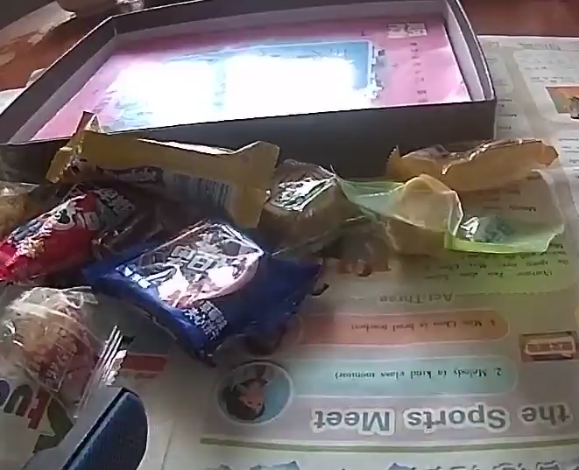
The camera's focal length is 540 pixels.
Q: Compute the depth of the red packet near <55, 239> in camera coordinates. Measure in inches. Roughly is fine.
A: The camera is 9 inches from the red packet near <55, 239>.
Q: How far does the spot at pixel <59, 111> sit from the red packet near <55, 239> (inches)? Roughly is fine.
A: Around 8 inches.
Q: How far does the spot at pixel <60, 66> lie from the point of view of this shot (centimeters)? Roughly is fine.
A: Around 39 centimeters.
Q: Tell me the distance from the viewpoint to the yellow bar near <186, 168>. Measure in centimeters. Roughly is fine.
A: It's roughly 23 centimeters from the lens.
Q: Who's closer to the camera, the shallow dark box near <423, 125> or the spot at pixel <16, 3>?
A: The shallow dark box near <423, 125> is the nearer one.
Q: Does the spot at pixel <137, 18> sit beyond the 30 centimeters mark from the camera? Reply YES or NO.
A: YES
